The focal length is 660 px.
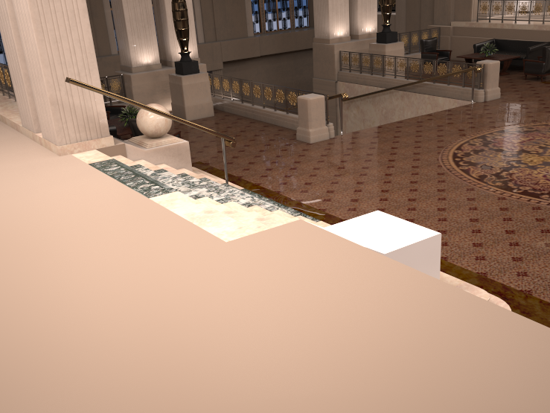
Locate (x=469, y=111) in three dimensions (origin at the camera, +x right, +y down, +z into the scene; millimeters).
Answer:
(4061, -1953, 13831)

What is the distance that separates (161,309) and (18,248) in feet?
6.32

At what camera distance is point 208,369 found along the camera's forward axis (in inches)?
144

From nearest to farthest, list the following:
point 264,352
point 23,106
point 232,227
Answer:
1. point 264,352
2. point 232,227
3. point 23,106

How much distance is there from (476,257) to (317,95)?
5923mm

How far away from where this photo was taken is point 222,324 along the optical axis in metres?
4.13

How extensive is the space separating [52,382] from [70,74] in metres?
5.63

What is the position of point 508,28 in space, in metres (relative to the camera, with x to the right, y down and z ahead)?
(6.65, -5.03, 19.11)

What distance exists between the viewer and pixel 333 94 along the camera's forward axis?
737 inches

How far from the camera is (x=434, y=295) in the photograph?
4.31 meters

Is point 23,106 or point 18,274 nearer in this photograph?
point 18,274

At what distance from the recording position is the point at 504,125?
12557 mm

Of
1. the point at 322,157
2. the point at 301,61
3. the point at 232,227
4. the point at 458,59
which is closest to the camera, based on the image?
the point at 232,227

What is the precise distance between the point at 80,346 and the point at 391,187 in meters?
6.33

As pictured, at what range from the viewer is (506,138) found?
11.7 meters

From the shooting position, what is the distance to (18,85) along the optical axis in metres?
9.44

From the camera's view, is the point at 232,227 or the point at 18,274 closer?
the point at 18,274

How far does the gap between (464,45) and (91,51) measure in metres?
14.6

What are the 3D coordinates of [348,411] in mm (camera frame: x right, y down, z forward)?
(370, 1026, 3205)

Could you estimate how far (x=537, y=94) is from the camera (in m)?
15.0

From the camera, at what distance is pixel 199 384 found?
3.52 m

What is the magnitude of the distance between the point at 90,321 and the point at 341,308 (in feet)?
5.43

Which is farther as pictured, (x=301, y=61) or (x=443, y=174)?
(x=301, y=61)
